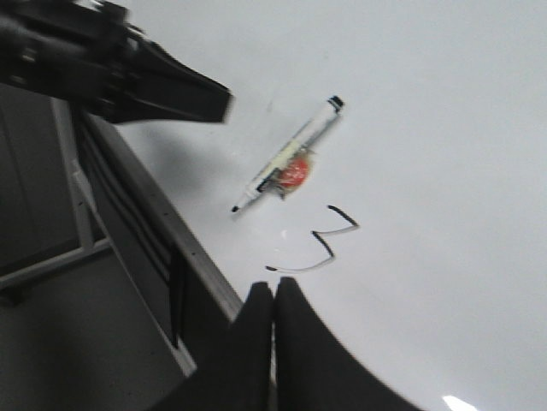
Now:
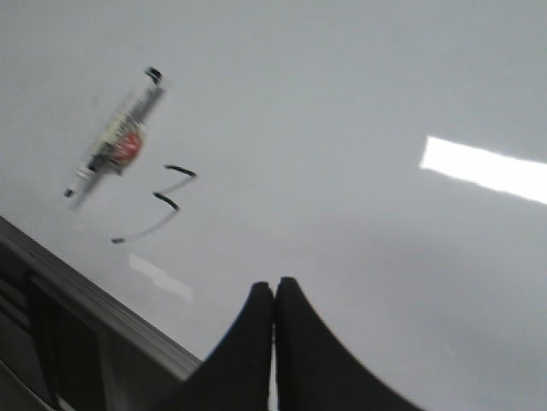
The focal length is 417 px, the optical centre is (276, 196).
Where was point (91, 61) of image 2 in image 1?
[272, 63]
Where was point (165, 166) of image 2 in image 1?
[328, 205]
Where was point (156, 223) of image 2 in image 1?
[311, 264]
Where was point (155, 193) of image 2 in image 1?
[313, 232]
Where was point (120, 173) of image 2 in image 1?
[282, 197]
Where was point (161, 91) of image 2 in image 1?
[339, 117]
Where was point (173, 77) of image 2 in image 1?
[354, 104]
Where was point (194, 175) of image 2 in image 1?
[355, 226]
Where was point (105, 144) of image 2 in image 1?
[276, 169]
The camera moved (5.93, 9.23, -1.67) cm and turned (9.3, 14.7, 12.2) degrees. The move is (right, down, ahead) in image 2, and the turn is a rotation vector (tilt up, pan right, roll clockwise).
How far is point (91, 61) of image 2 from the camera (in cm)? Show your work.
In image 1: (272, 63)
Lens distortion: small
With the camera's turn undone = (272, 63) rotated by (-9.3, -14.7, -12.2) degrees = (144, 146)
Shift in y = 146 - 61 = 85 px
Pixels from centre = 146 - 196 = -50 px
Depth = (focal length × move down - pixels from centre × move ahead) / shift = (417 × 9.23 - (-50) × (-1.67)) / 85 = (3848.91 - 83.5) / 85 = 3765.41 / 85 = 44.3 cm
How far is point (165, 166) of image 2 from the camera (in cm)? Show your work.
In image 1: (328, 205)
Lens distortion: small
With the camera's turn undone = (328, 205) rotated by (-9.3, -14.7, -12.2) degrees = (229, 273)
Shift in y = 273 - 166 = 107 px
Pixels from centre = 273 - 196 = 77 px
Depth = (focal length × move down - pixels from centre × move ahead) / shift = (417 × 9.23 - 77 × (-1.67)) / 107 = (3848.91 - (-128.59)) / 107 = 3977.5 / 107 = 37.2 cm
